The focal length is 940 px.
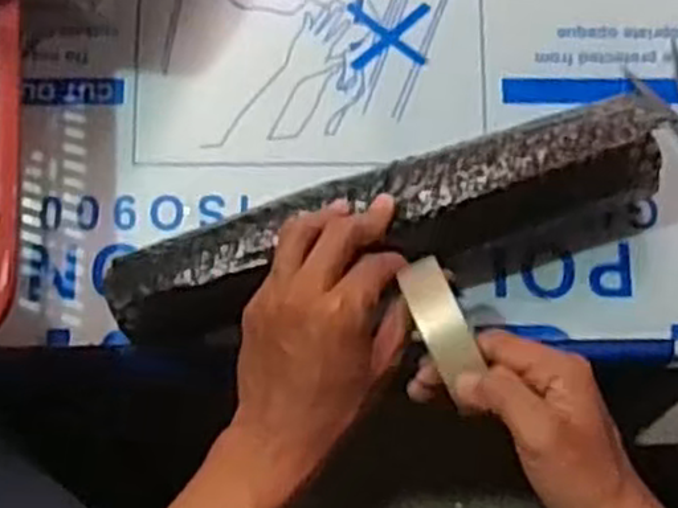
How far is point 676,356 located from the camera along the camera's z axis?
2.087 feet

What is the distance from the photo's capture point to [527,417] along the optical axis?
0.47m

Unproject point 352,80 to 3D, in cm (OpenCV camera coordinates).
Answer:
(1.0, -12.3, 66.7)

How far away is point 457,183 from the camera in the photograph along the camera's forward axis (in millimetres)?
576

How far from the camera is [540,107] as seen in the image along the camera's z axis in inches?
25.88

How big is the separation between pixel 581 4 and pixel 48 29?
0.38 metres

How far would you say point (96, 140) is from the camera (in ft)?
2.17

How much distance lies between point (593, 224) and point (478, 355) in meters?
0.19

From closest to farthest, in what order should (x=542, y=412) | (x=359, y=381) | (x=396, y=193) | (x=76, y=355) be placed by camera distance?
(x=542, y=412) < (x=359, y=381) < (x=396, y=193) < (x=76, y=355)

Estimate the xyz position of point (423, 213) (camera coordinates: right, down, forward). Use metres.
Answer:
(0.051, -0.025, 0.572)

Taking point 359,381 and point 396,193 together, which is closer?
point 359,381

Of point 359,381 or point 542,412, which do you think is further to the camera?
point 359,381

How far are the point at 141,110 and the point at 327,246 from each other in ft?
0.70

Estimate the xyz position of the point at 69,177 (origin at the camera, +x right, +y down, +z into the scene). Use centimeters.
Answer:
(-18.5, -5.2, 65.9)

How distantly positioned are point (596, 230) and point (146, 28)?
0.35 meters

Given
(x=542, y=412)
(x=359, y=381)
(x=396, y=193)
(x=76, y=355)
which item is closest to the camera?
(x=542, y=412)

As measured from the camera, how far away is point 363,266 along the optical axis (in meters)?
0.54

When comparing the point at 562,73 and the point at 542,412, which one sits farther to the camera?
the point at 562,73

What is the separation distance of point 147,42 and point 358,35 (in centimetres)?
14.9

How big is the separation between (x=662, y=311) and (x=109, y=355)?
376 millimetres

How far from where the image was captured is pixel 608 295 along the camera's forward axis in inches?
25.14

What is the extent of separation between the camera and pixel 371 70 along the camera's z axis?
66.8 centimetres

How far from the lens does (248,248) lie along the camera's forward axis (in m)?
0.58
